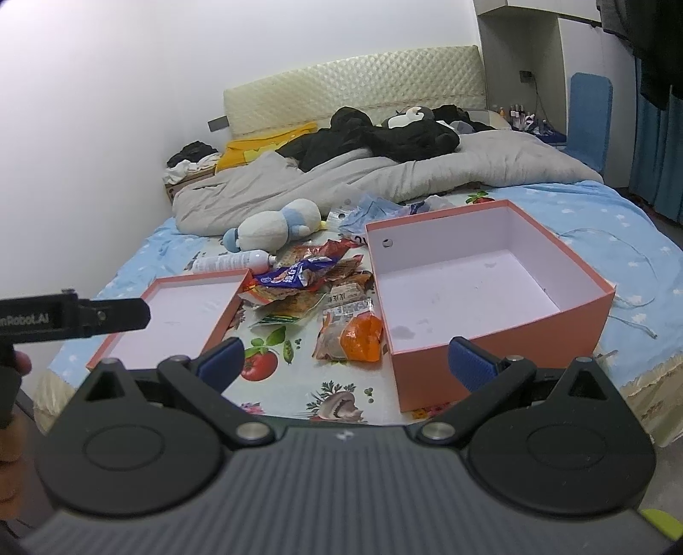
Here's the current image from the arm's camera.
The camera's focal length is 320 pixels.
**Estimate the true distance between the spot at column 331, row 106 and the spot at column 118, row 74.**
From the spot at column 331, row 106 to the spot at column 118, row 74 it is 5.0 ft.

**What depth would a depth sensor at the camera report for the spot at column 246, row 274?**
From where the picture was taken, the spot at column 246, row 274 is about 2.3 ft away.

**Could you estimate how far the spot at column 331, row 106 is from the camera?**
The spot at column 331, row 106 has a depth from the camera of 6.4 ft.

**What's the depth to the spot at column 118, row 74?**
The estimated depth of the spot at column 118, row 74 from the camera is 4.6 ft.

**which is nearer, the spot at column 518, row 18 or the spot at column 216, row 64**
The nearer to the camera, of the spot at column 518, row 18 and the spot at column 216, row 64, is the spot at column 518, row 18.

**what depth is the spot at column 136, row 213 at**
The depth of the spot at column 136, row 213 is 5.4 ft.

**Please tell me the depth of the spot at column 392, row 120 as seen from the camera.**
Measured from the camera, the spot at column 392, row 120 is 5.4 ft away.

